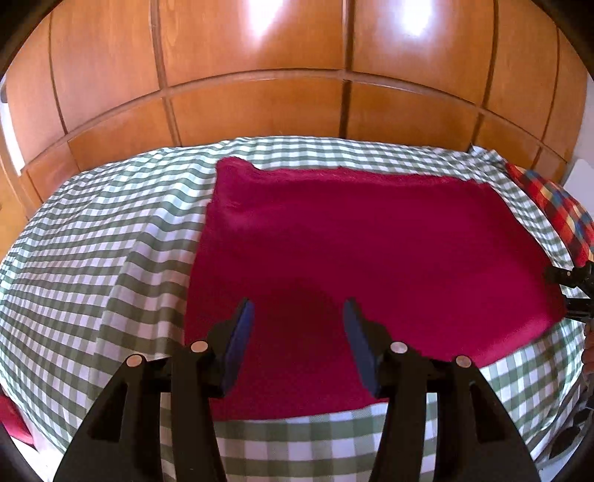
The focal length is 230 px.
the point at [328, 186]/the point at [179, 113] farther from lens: point at [179, 113]
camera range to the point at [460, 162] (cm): 38.1
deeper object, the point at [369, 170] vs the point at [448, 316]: point at [369, 170]
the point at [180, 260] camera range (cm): 21.7
